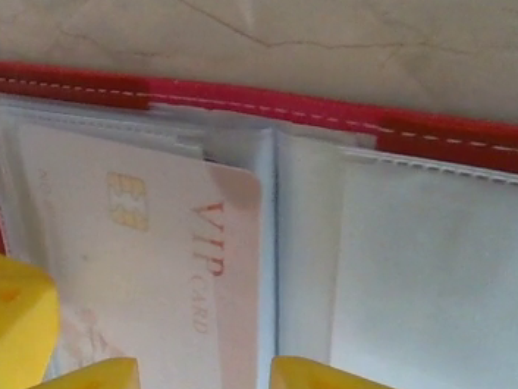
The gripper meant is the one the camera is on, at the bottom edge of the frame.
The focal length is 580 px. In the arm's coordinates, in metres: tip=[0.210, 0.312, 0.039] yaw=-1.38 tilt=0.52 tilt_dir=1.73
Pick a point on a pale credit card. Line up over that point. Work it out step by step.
Pale credit card: at (147, 234)
Spot straight below the gripper: (251, 320)
Gap right in the image ≈ -0.022 m
Gap up in the image ≈ 0.011 m
Image right, in the arm's axes = (cos(yaw), sin(yaw)) = (cos(-1.38), sin(-1.38)) = (0.190, -0.982)
Image up, in the arm's axes = (-sin(yaw), cos(yaw)) = (0.982, 0.190)
Move = gap right · image right + gap up · image up = -0.022 · (0.190, -0.982) + 0.011 · (0.982, 0.190) = (0.007, 0.024) m
New position = tip + move = (0.210, 0.312) + (0.007, 0.024) = (0.217, 0.336) m
Distance to move = √(0.007² + 0.024²) = 0.025 m
Lined up to begin with (within 0.02 m)? 0.025 ≥ 0.02, so no
